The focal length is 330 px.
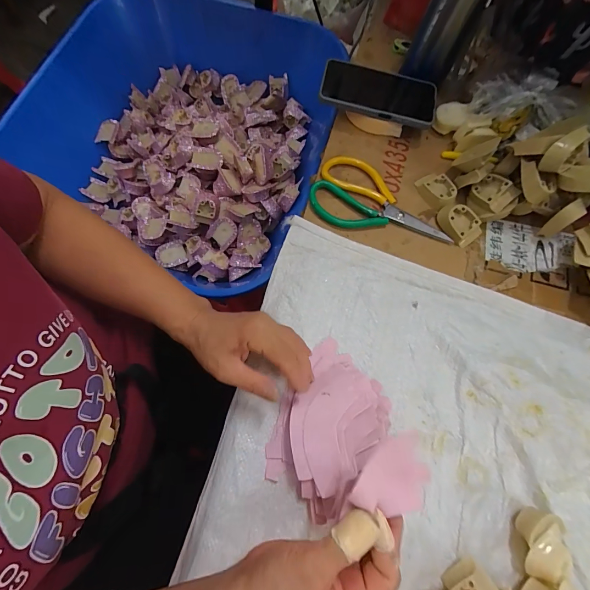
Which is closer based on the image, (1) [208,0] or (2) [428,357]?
(2) [428,357]

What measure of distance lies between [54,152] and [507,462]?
0.886 metres

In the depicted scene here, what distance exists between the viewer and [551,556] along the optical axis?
30.6 centimetres

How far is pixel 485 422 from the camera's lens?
1.205 ft

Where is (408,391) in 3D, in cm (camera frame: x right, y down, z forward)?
(12.8, 11.0, 37.5)

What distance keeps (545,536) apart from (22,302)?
1.562 ft

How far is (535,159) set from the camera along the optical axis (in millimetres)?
388

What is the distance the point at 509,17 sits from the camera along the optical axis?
446mm

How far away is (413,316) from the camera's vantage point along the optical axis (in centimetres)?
40.8

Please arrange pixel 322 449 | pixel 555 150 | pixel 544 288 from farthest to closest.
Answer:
pixel 544 288 > pixel 555 150 > pixel 322 449

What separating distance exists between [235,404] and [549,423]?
336 millimetres

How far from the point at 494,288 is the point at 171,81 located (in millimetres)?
783

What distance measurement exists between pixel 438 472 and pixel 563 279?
0.958 feet

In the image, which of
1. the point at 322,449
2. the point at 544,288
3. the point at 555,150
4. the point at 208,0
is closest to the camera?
the point at 322,449

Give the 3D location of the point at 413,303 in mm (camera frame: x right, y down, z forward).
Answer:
(147, 11, 413)

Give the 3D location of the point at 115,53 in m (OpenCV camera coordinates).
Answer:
(-0.377, -0.506, 0.672)

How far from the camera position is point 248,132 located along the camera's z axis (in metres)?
0.641

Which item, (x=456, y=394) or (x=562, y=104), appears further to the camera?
(x=562, y=104)

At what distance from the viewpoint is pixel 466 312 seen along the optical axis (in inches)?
16.15

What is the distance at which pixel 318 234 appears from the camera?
0.420 m

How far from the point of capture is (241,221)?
0.547m

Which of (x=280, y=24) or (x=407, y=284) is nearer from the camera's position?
(x=407, y=284)

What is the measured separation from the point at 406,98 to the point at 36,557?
2.412ft
